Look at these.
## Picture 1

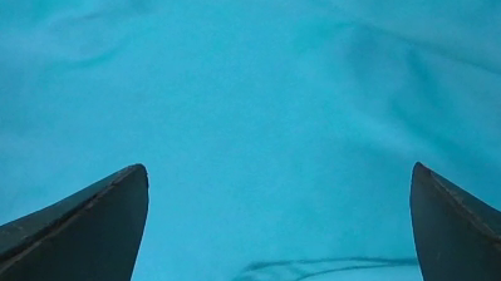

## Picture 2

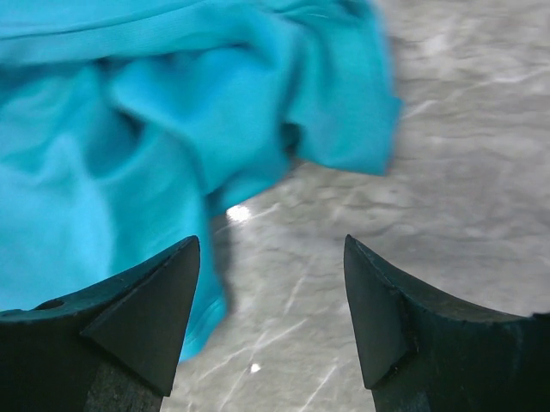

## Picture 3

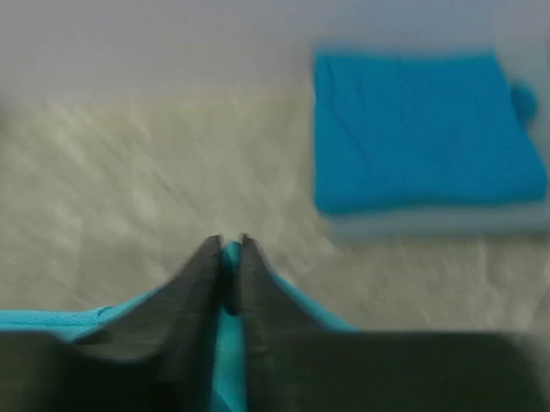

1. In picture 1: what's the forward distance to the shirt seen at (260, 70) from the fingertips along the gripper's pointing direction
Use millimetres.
103
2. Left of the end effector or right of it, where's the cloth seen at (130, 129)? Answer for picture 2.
left
